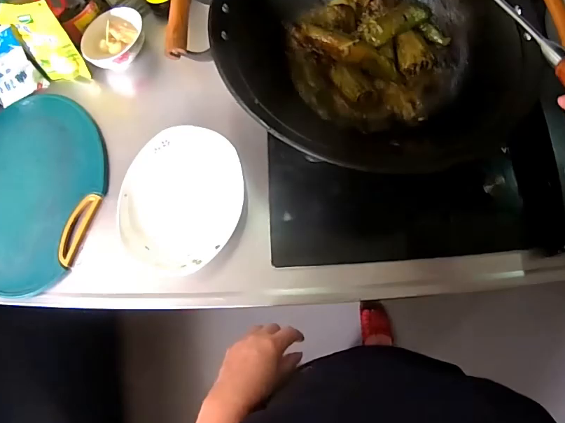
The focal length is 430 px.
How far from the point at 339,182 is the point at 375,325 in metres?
0.81

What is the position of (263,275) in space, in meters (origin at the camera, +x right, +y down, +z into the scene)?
(-0.026, 0.087, 0.583)

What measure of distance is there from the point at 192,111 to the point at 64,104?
23.1 centimetres

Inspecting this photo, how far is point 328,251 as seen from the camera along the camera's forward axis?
1.898 feet

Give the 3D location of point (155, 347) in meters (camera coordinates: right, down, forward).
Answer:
(-0.361, 0.385, 1.141)

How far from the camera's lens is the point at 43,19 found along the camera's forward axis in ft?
1.75

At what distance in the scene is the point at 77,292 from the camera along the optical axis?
60.1cm

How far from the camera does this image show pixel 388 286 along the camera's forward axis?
1.904ft

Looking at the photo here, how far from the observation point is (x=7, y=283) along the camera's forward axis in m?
0.60

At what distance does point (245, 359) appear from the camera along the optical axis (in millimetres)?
463

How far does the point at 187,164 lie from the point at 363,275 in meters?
0.29

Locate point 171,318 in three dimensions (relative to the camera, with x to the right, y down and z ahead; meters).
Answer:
(-0.301, 0.290, 1.113)

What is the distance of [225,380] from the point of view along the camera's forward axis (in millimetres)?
451

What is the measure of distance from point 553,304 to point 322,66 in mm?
1155

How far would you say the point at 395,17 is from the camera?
20.16 inches

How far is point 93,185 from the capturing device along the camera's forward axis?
2.042 ft

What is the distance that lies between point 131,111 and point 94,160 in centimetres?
10.6
